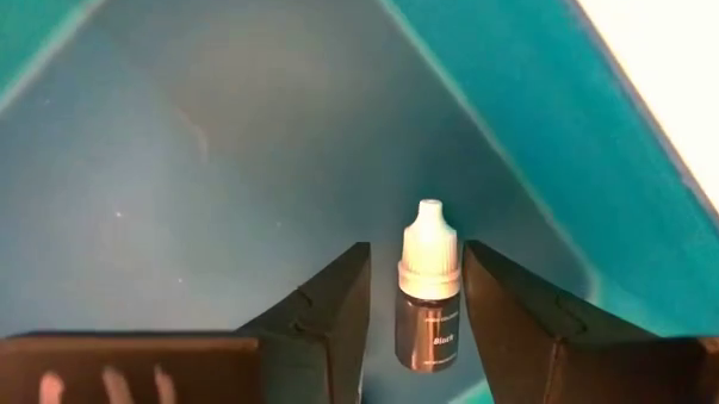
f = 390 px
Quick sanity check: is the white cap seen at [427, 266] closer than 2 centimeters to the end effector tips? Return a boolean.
true
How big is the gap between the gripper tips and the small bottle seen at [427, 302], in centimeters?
1.2 centimeters
